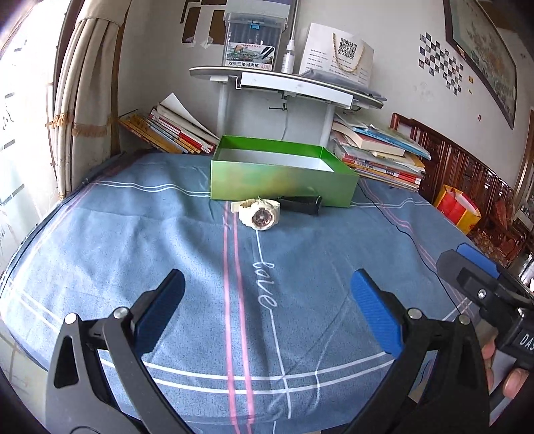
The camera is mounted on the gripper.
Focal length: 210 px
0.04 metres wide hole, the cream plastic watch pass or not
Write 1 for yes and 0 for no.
0
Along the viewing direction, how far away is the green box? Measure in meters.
Around 0.328 metres
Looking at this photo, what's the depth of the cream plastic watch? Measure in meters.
Around 0.292 metres
